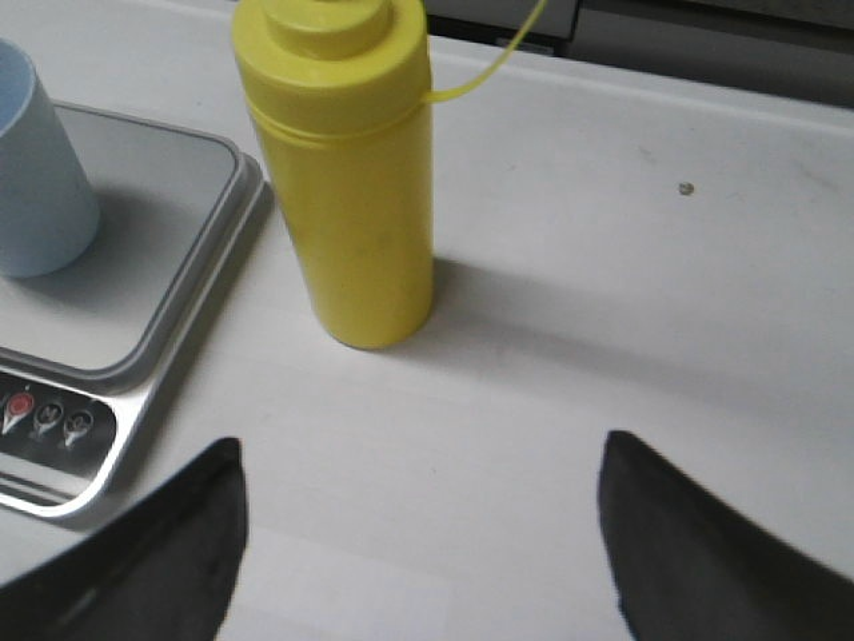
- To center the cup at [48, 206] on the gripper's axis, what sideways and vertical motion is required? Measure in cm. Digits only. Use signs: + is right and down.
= [-16, -1]
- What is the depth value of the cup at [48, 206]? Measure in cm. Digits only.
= 28
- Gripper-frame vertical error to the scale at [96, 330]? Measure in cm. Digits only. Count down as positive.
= 4
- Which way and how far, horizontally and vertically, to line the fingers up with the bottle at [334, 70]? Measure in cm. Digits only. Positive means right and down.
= [-3, -7]
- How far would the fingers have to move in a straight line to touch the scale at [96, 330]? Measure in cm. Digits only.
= 23
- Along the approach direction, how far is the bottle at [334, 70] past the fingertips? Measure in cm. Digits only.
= 10
